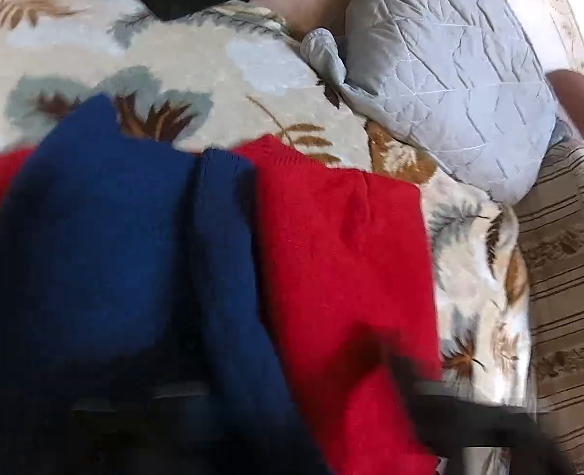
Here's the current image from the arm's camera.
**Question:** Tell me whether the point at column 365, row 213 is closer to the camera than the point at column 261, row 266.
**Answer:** no

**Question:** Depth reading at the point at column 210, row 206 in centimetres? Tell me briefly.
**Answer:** 13.4 cm.

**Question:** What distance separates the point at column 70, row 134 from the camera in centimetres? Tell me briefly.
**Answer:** 10.3 cm.

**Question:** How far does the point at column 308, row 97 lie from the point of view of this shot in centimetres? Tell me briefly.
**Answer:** Depth: 27.7 cm.

